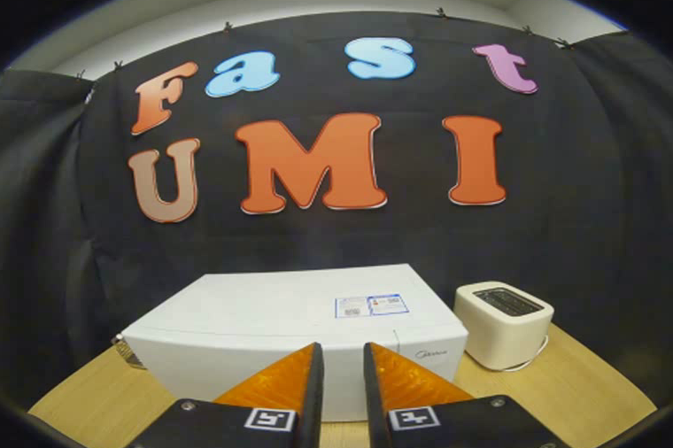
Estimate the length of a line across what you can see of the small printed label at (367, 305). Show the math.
True size ≈ 9.2 cm
Opposite edges: (337, 308), (406, 303)
Size in pixels = √((406 − 337)² + (308 − 303)²) = 69 px
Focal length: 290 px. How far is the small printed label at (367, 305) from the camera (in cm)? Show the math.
Depth = focal length × true size ÷ size in pixels = 290 × 9.2 ÷ 69 = 38.7 cm
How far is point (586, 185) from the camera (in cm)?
67.1
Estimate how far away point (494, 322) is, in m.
0.445
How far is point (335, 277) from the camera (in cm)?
51.2
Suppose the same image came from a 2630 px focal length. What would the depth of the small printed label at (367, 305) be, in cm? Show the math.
Depth = focal length × true size ÷ size in pixels = 2630 × 9.2 ÷ 69 = 350.7 cm
